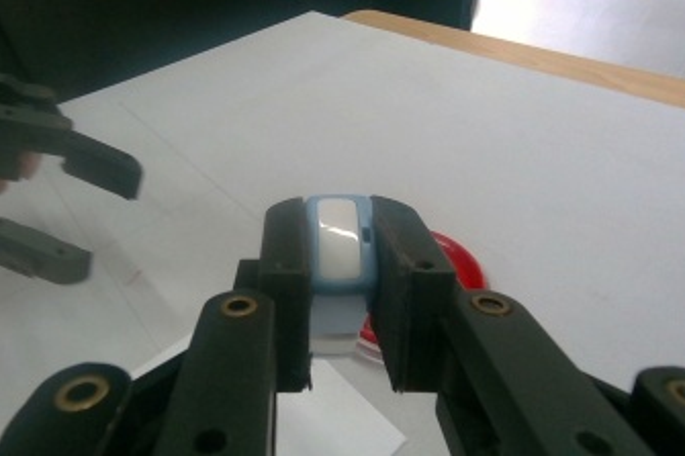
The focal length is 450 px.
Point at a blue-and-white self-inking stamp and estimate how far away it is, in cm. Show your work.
Position in the image: (338, 213)
Endpoints: (339, 194), (345, 352)
Size in the image = √((345 − 339)² + (352 − 194)²) = 158 px
True size ≈ 3.6 cm
Distance from the camera = focal length × true size ÷ size in the image = 450 × 3.6 ÷ 158 = 10.3 cm
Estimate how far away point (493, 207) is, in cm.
26.9
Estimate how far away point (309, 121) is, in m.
0.375
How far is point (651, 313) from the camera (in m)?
0.202
